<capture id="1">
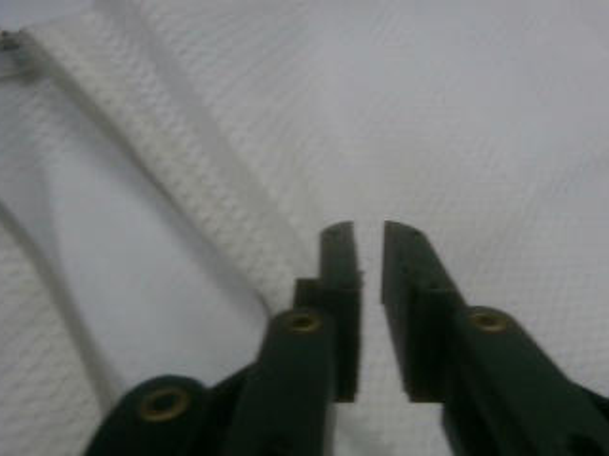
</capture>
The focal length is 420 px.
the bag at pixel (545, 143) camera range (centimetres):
24.9
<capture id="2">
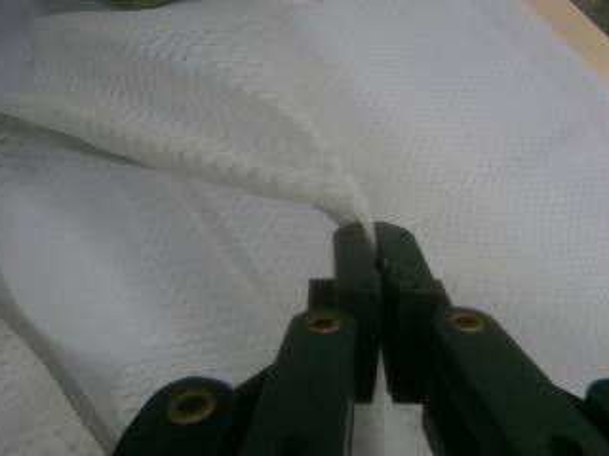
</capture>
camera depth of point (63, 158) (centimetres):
20.2
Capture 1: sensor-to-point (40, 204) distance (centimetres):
18.5
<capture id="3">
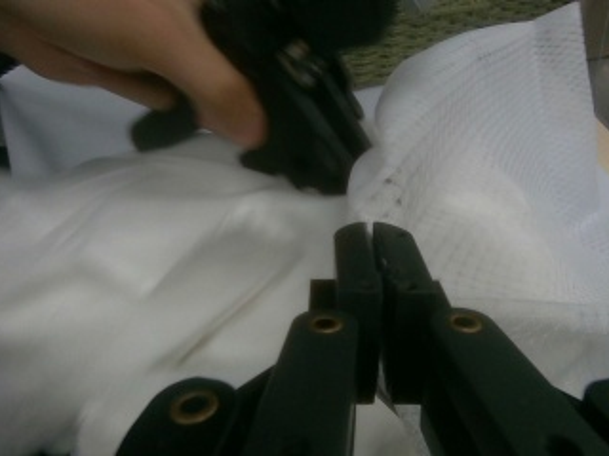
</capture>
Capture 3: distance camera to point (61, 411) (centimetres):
18.8
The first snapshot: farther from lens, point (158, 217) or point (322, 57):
point (322, 57)
